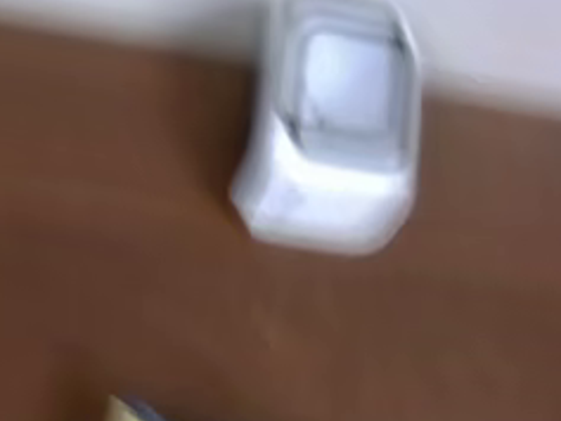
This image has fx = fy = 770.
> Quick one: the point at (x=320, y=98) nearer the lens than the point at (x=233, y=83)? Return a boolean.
true
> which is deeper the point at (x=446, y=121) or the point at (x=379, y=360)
The point at (x=446, y=121), by depth.
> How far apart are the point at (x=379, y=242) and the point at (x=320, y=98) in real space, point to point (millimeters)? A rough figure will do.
About 111 millimeters apart.
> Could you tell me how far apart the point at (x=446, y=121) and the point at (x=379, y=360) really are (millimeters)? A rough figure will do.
199 millimeters
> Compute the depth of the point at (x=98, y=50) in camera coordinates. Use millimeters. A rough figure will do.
Estimated at 510 millimeters.
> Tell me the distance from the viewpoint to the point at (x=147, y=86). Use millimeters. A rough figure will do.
Close to 511 millimeters.
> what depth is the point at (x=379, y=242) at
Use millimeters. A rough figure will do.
It's 519 millimeters away.
